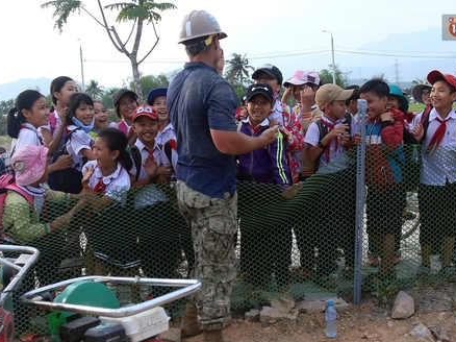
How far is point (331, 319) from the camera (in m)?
4.312
